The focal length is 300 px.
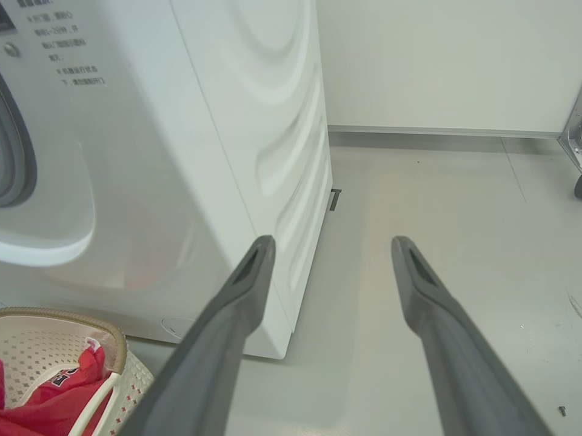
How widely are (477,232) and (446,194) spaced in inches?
5.45

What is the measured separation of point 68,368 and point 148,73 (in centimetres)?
56.6

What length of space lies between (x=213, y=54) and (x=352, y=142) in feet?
2.490

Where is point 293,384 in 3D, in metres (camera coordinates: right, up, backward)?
(0.002, -0.258, -0.443)

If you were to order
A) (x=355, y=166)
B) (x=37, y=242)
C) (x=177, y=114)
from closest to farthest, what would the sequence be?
(x=177, y=114), (x=37, y=242), (x=355, y=166)

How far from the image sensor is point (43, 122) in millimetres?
241

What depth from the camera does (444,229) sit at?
62.5cm

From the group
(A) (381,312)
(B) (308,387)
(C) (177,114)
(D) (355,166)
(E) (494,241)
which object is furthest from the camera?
(D) (355,166)

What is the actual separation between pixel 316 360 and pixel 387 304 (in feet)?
0.528

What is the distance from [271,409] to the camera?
42.1cm

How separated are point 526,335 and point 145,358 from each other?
635mm

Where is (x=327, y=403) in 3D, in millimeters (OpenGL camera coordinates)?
(52, -273, -413)

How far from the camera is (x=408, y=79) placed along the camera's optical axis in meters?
0.720

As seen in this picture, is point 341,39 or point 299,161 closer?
point 299,161

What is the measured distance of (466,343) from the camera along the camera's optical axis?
6.3 cm

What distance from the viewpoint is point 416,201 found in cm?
70.8

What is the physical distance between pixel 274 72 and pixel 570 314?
599mm

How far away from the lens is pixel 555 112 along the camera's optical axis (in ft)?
2.194

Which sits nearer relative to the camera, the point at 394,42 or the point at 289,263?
the point at 289,263

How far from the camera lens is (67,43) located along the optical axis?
17.2 cm

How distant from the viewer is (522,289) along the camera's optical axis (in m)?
0.489

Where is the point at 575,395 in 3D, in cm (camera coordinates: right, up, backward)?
(40.2, -25.1, -35.2)

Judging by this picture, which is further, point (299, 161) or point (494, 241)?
point (494, 241)
